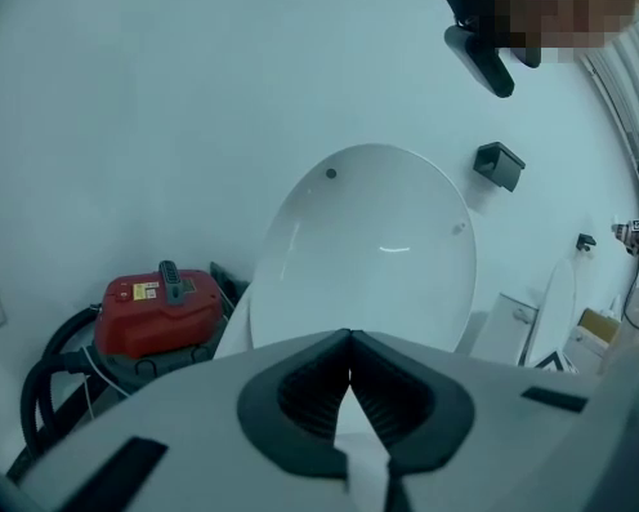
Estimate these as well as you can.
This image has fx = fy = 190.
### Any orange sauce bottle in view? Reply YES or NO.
NO.

### Locate any raised lid and estimate the distance from the camera (inches).
[371, 244], 11.5 in

